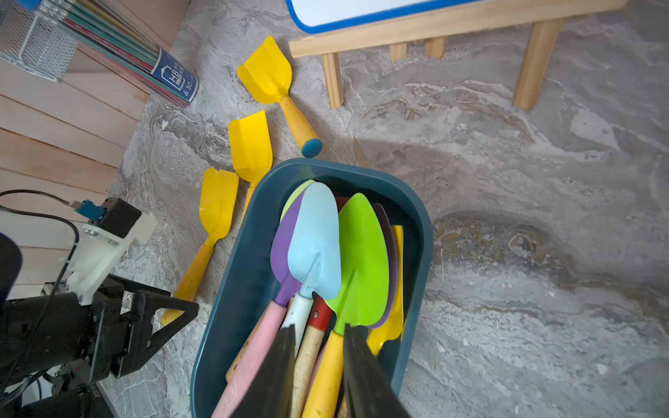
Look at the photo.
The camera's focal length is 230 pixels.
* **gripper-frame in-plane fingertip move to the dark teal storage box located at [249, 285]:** left: 7.5 cm and down: 8.9 cm
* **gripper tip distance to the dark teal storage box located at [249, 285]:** 16.8 cm
